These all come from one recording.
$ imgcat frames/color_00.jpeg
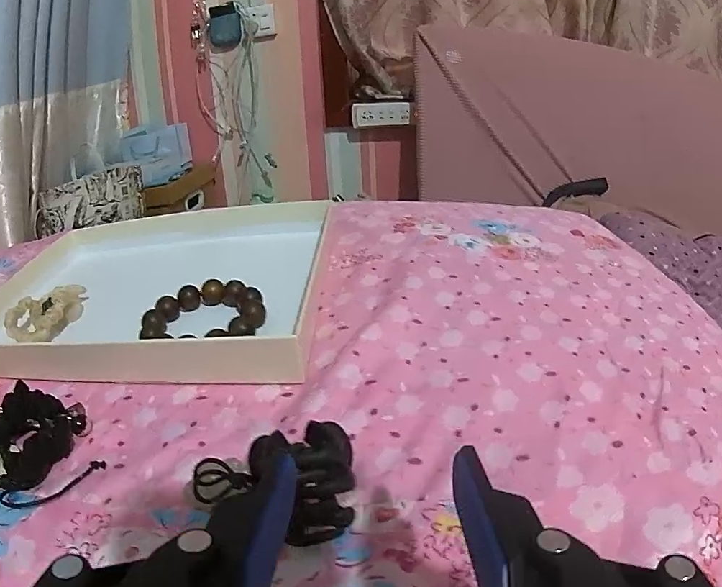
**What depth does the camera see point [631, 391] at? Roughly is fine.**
around 219 mm

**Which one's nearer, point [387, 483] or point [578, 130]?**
point [387, 483]

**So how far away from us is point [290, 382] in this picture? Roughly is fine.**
around 250 mm

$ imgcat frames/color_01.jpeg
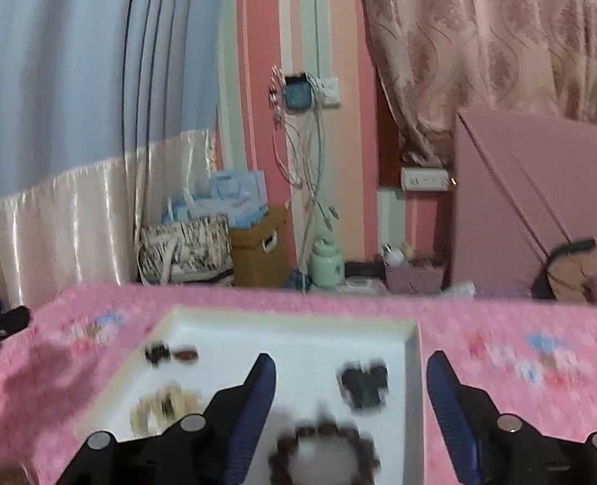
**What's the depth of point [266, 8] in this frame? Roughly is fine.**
around 911 mm

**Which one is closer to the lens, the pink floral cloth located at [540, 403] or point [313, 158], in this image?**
the pink floral cloth located at [540, 403]

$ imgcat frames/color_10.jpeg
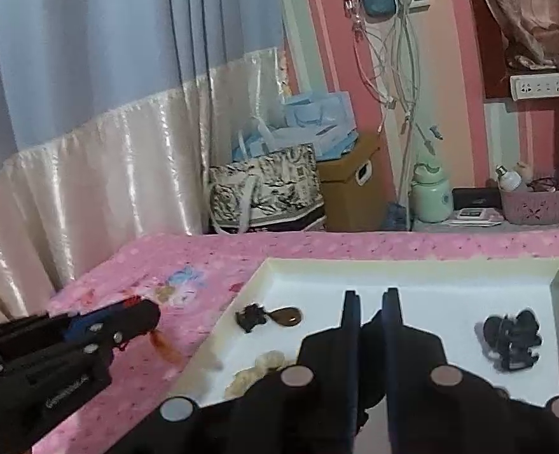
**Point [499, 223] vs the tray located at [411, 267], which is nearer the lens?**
the tray located at [411, 267]

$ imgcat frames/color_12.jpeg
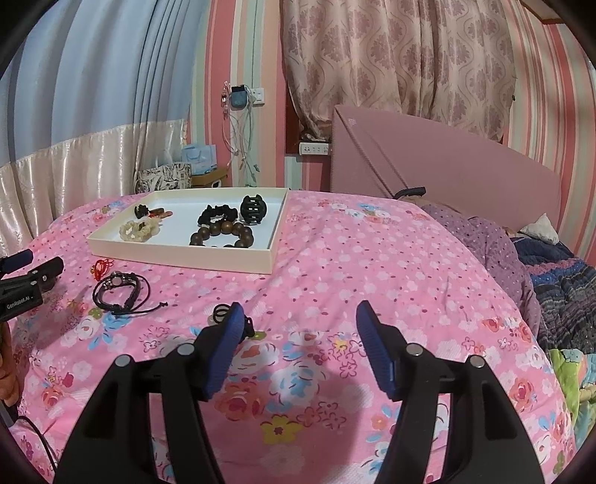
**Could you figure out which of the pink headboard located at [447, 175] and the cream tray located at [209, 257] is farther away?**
the pink headboard

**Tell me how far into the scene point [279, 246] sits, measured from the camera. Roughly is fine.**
around 319 mm

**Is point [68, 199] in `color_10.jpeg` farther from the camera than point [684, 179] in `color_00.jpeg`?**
no

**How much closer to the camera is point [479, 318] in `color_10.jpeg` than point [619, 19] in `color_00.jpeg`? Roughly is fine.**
546 mm

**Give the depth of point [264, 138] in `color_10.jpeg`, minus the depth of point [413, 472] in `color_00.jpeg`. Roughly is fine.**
736 mm

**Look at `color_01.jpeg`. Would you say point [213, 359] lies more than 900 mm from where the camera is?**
no

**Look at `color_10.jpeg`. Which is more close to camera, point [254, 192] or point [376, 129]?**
point [254, 192]

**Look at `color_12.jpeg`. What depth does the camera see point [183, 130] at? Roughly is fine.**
around 1046 mm

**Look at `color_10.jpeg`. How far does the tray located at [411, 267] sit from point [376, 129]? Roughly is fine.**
around 780 mm

